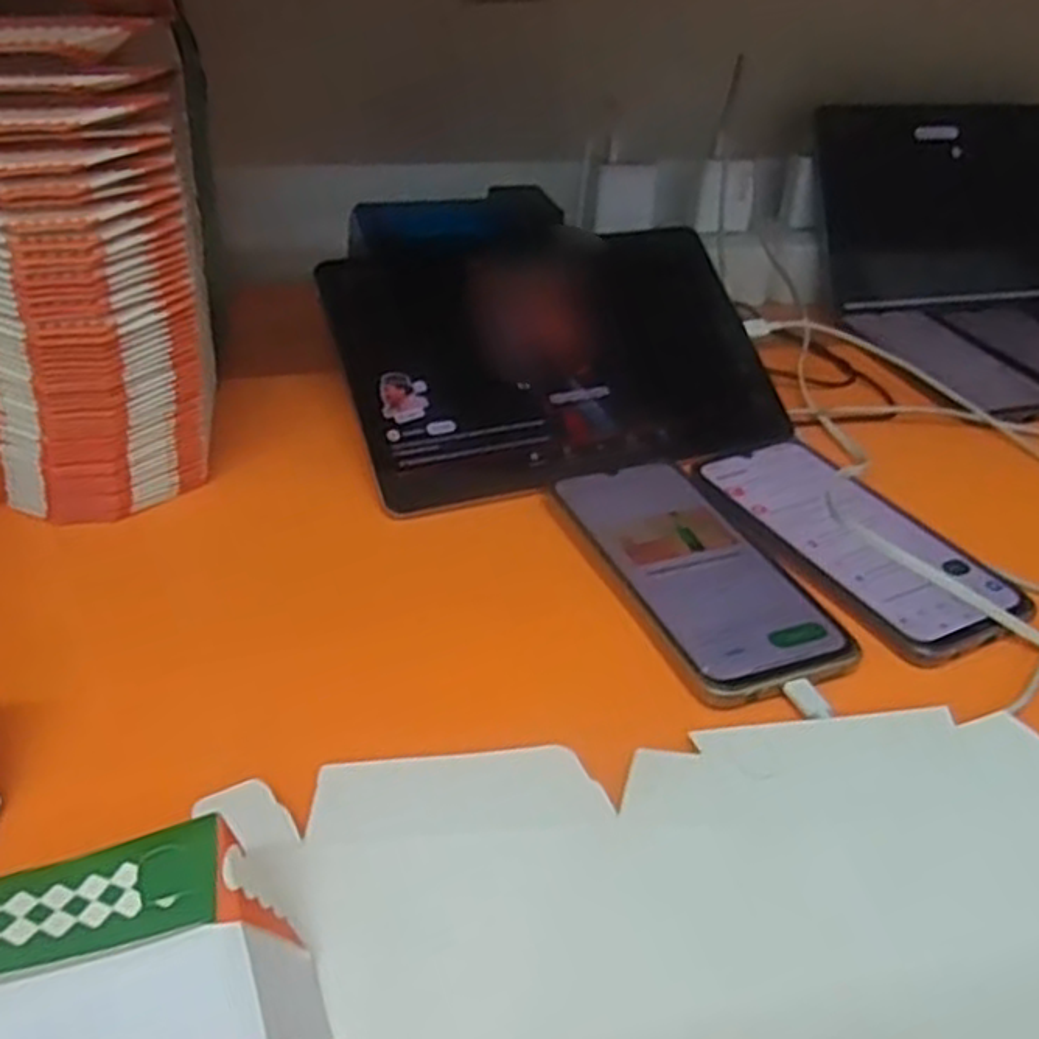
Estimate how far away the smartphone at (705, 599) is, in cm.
47.2
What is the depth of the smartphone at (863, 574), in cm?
49.8
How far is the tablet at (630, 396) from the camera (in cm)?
57.2
